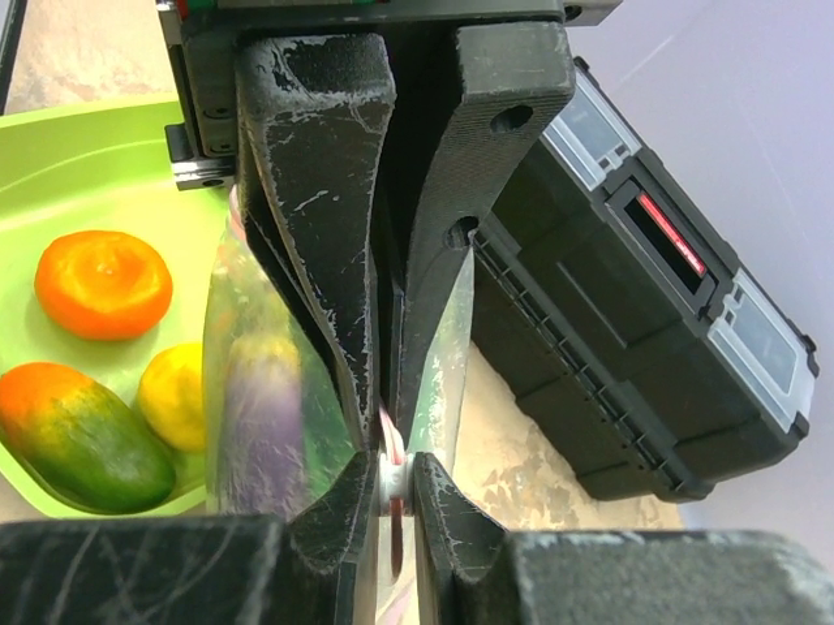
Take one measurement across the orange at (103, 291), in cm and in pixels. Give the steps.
Physical span: about 7.5 cm
Opposite edges: (103, 231), (103, 340)
Span in the image = 340 - 231 = 109 px
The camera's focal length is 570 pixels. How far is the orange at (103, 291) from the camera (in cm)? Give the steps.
Distance from the camera = focal length * physical span / span in the image = 570 * 7.5 / 109 = 39.2 cm
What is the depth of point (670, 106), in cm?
76.5
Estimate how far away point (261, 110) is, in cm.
7.9
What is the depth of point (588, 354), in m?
0.501
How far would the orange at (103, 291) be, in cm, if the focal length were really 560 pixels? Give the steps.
Distance from the camera = focal length * physical span / span in the image = 560 * 7.5 / 109 = 38.5 cm
